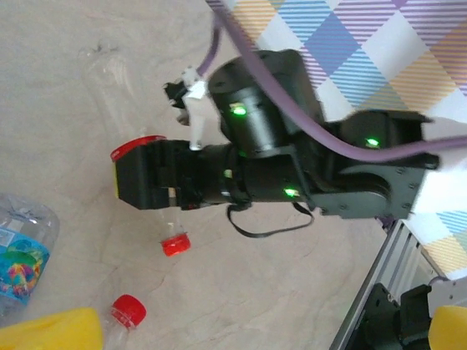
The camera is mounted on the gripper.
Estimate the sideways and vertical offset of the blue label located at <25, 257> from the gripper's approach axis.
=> Left by 192 mm / down by 84 mm.
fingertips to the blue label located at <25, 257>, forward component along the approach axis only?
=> About 149 mm.
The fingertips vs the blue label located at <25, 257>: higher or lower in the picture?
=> Lower.
